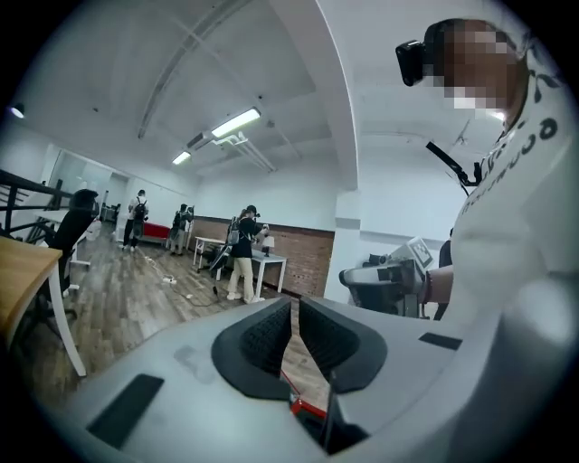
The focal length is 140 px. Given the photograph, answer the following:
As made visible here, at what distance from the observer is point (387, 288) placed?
0.21m

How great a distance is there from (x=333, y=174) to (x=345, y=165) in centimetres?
104.4

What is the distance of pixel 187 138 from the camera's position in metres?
2.88

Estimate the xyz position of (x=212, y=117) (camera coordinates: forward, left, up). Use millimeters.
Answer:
(2222, 1763, 2487)

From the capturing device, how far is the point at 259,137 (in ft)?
8.68

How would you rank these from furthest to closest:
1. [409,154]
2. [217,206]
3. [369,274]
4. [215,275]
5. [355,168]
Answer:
1. [217,206]
2. [215,275]
3. [409,154]
4. [355,168]
5. [369,274]

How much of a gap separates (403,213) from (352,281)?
239.8 centimetres

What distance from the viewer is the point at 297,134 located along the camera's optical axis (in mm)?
2388

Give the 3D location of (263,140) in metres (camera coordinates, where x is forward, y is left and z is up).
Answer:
(2.723, 0.654, 2.027)

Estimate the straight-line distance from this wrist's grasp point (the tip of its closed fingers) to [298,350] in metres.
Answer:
1.53

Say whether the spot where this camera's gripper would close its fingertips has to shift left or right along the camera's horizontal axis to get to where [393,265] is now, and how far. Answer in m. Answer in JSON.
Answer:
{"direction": "right", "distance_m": 0.165}

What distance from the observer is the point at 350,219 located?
209.3 centimetres

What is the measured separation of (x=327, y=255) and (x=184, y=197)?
5525 millimetres

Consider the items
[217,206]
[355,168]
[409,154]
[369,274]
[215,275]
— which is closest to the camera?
[369,274]

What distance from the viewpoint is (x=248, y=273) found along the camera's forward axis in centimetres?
196.8

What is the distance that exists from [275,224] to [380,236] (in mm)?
2080

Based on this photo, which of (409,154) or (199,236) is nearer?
(409,154)

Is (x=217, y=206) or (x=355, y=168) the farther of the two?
(x=217, y=206)

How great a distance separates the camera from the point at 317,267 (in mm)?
2529

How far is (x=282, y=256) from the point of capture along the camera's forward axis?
9.468 feet

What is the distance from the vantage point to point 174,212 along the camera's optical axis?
4.18 metres

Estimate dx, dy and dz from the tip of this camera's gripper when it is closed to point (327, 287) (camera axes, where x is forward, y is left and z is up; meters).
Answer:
(2.072, -0.570, -0.906)

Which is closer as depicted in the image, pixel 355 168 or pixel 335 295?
pixel 355 168

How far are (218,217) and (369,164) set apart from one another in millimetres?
4209

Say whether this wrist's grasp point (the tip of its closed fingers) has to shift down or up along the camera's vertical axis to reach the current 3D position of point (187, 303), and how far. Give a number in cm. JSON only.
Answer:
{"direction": "down", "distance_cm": 91.9}

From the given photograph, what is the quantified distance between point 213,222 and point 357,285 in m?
4.83

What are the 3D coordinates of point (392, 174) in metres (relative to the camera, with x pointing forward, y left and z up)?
(2.023, -1.763, 0.989)
